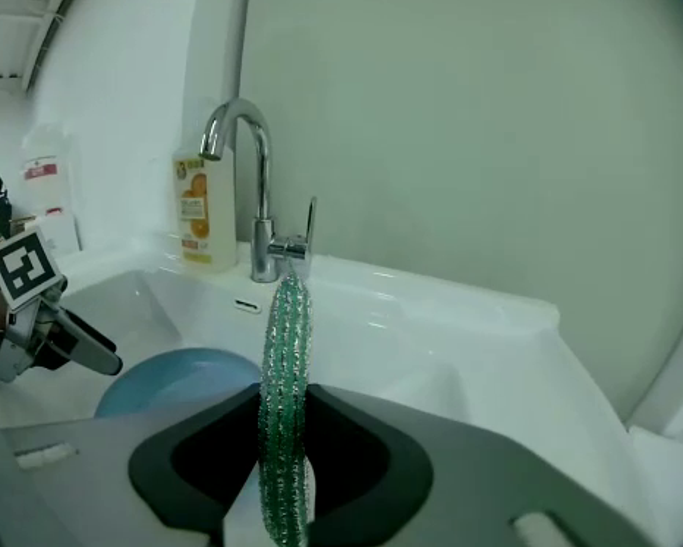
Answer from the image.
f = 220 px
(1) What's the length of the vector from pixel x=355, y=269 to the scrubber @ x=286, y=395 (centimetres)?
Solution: 29.8
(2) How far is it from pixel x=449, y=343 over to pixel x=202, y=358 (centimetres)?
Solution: 37.0
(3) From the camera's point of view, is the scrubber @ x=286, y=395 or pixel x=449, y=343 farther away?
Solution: pixel x=449, y=343
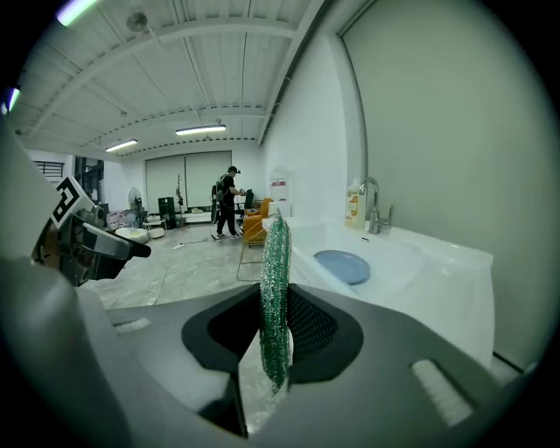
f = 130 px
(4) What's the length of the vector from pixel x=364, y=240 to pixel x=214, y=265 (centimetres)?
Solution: 177.8
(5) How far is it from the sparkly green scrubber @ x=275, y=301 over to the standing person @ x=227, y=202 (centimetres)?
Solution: 267.1
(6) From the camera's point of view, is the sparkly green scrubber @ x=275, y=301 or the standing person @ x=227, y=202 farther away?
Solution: standing person
